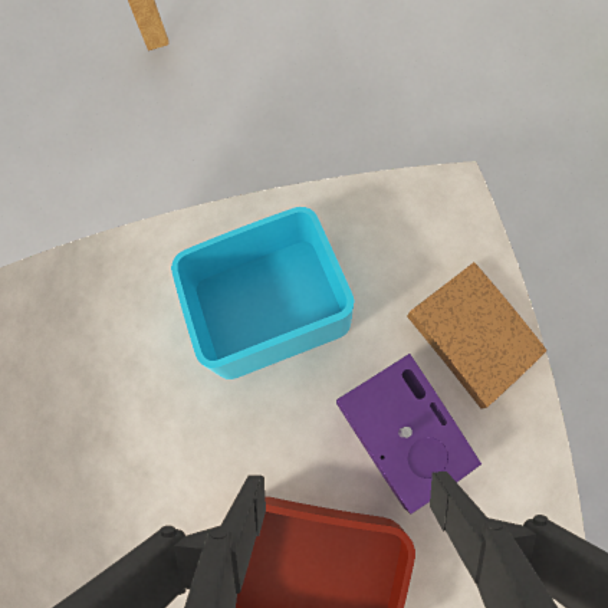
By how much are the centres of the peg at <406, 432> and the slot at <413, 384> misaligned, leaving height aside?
5.4 cm
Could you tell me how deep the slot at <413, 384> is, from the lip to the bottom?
2.4 cm
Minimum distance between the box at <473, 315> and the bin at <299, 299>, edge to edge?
7.0 cm
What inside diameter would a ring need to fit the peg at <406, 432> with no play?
1.1 cm
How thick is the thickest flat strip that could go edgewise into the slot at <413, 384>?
1.3 cm
